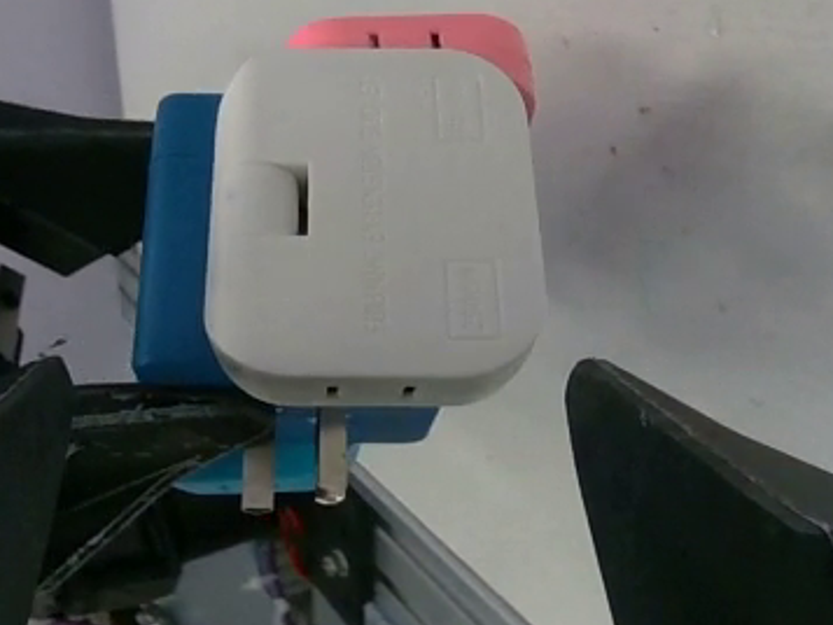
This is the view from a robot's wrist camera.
Numbering the items starting from the image's right edge, which gets number 1, the white plug or the blue cube socket?
=> the white plug
If the white plug were stacked directly on top of the blue cube socket, which way would the white plug have to shift sideways in the image: left or right?
=> left
